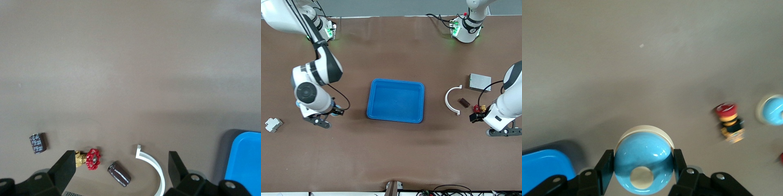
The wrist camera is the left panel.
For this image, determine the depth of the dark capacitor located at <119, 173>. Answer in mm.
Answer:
403 mm
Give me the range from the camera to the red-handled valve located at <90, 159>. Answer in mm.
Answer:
378 mm
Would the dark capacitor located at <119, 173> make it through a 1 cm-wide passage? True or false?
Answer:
false
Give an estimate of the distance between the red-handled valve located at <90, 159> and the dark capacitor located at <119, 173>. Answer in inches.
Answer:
3.3 in
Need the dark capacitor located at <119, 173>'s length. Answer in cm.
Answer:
6.5 cm
